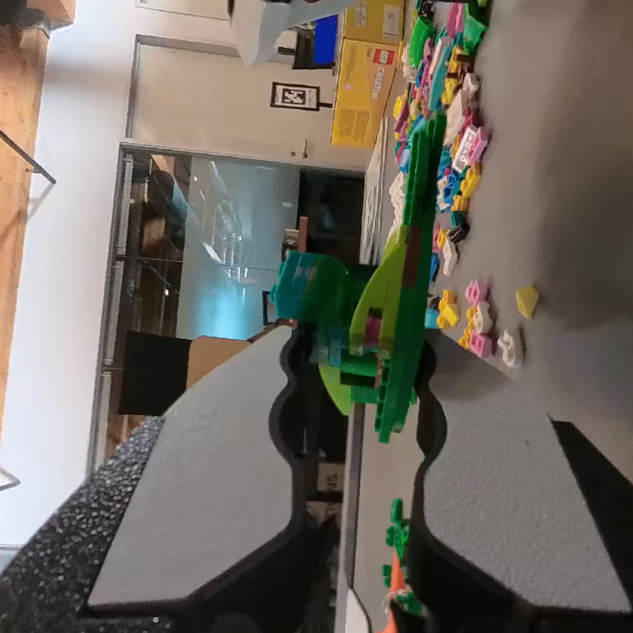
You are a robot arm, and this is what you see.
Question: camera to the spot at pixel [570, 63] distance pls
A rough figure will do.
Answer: Roughly 15cm.

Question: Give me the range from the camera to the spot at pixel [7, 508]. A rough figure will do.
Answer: Roughly 373cm.

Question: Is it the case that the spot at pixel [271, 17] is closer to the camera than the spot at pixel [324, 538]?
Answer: Yes.

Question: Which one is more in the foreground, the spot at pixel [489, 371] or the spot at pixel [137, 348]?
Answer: The spot at pixel [489, 371].

